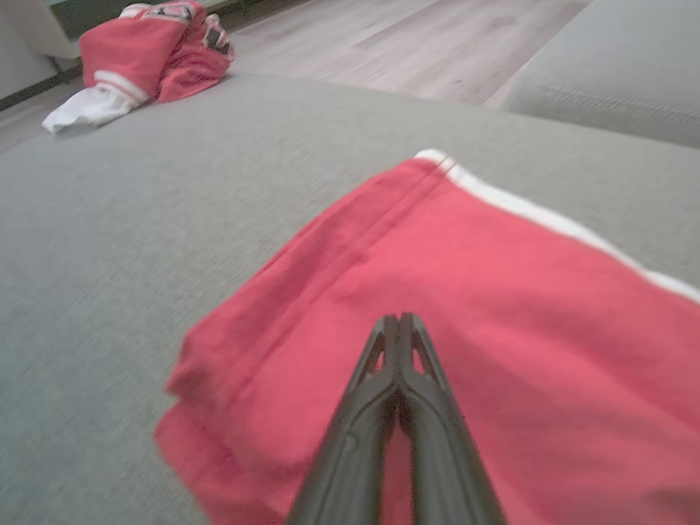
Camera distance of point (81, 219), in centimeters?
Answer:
29.1 cm
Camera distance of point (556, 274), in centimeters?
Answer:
11.9 cm
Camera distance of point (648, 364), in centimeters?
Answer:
9.6 cm
